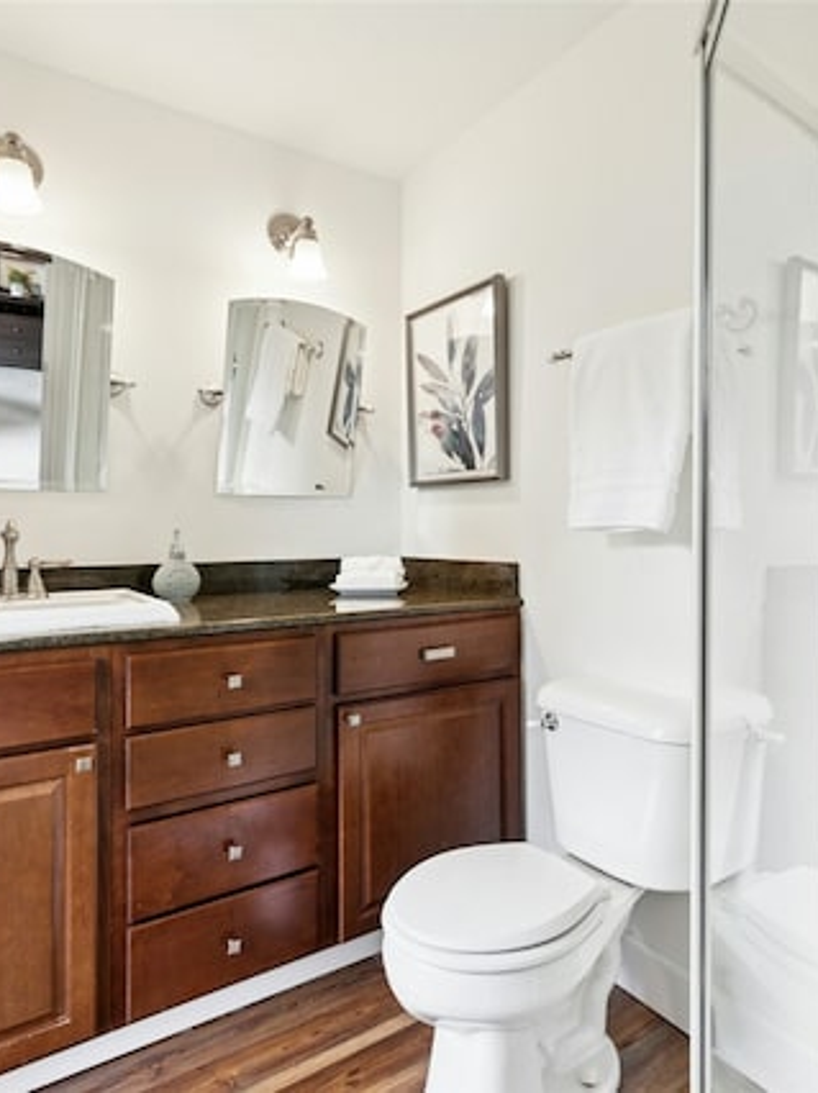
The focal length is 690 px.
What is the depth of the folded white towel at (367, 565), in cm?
203.5
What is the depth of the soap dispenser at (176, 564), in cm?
187.5
